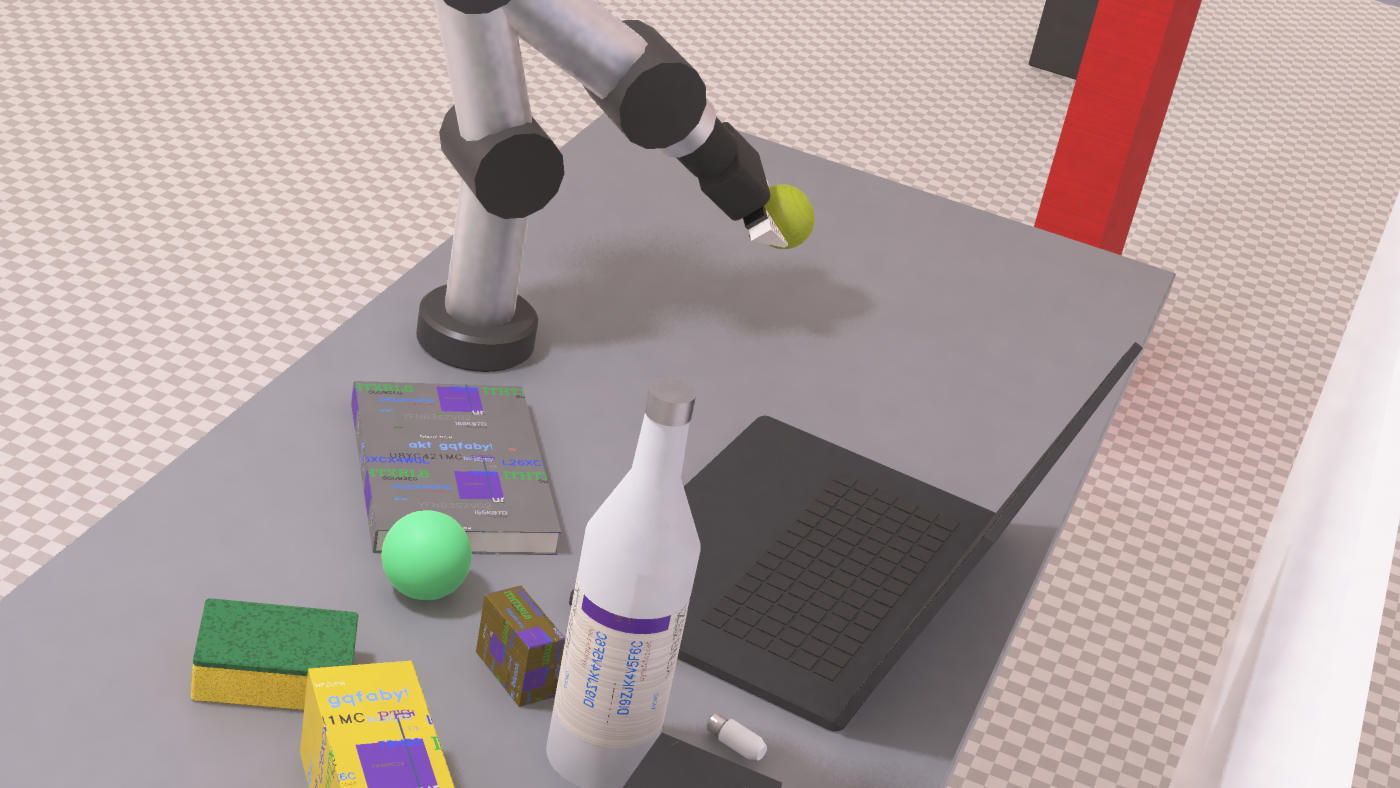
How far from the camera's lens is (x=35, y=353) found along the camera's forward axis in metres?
3.035

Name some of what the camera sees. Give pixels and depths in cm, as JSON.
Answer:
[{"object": "book", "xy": [454, 463], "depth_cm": 169.8}, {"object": "plug", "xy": [737, 737], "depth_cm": 148.5}]

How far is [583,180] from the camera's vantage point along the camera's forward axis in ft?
7.301

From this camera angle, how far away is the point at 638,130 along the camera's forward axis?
1785mm

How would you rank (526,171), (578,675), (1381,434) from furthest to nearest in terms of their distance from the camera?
1. (526,171)
2. (578,675)
3. (1381,434)

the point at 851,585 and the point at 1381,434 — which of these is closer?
the point at 1381,434

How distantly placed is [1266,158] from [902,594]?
3.074 meters

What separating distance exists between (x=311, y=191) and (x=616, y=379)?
6.027 ft

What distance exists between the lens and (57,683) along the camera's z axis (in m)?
1.432

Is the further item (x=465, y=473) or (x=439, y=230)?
(x=439, y=230)

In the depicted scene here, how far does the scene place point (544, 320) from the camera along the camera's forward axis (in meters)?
1.962

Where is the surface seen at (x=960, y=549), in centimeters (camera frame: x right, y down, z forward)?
(21.5, 12.8, 173.9)

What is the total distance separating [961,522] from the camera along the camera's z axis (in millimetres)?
1774

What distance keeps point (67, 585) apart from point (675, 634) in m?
0.461

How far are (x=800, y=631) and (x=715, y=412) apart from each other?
323 mm

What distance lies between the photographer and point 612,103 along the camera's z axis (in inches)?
69.97

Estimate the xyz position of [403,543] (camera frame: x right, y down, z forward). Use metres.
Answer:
(-0.217, 0.109, 1.541)

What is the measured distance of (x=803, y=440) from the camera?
1.840 meters
